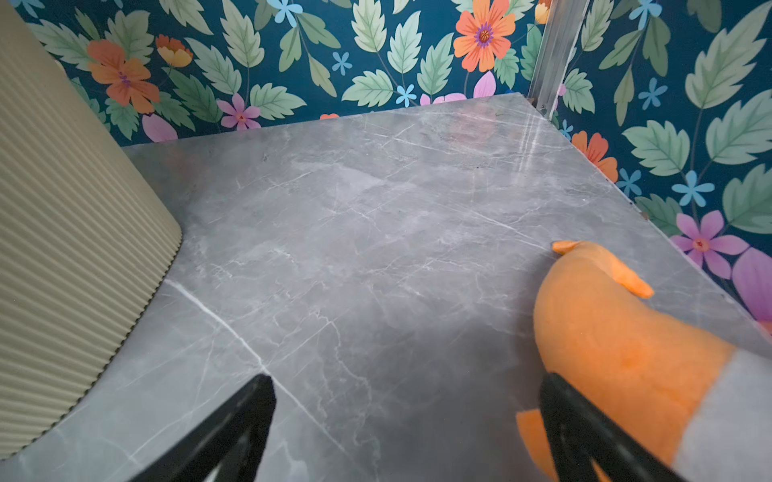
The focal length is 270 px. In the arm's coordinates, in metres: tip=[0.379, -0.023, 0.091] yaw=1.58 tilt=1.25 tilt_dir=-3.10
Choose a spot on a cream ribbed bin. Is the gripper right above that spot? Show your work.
Cream ribbed bin: pixel (89, 231)
Where the gripper would land: (410, 438)
Error right in the picture ~ -0.205 m
Error up in the picture ~ 0.092 m
Picture right, in the arm's axes = (cos(yaw), sin(yaw)) = (cos(1.58), sin(1.58)) = (-0.009, 1.000)
Picture up, in the arm's axes = (-sin(yaw), cos(yaw)) = (-1.000, -0.009)
Move = error right * picture right + error up * picture up = -0.205 * (-0.009, 1.000) + 0.092 * (-1.000, -0.009) = (-0.090, -0.206) m
Target = tip + move = (0.379, -0.023) + (-0.090, -0.206) = (0.289, -0.229) m
Length of the move = sqrt((-0.090)**2 + (-0.206)**2) = 0.225 m
Lined up (within 0.02 m)? 0.225 >= 0.02, so no
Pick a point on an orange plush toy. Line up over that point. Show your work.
Orange plush toy: pixel (684, 390)
Where the gripper would land: (410, 438)
Error right in the picture ~ 0.099 m
Error up in the picture ~ 0.001 m
Picture right, in the arm's axes = (cos(yaw), sin(yaw)) = (cos(1.58), sin(1.58)) = (-0.009, 1.000)
Picture up, in the arm's axes = (-sin(yaw), cos(yaw)) = (-1.000, -0.009)
Move = error right * picture right + error up * picture up = 0.099 * (-0.009, 1.000) + 0.001 * (-1.000, -0.009) = (-0.002, 0.099) m
Target = tip + move = (0.379, -0.023) + (-0.002, 0.099) = (0.377, 0.076) m
Length of the move = sqrt((-0.002)**2 + 0.099**2) = 0.099 m
Lined up before moving (within 0.02 m)? 0.099 >= 0.02, so no
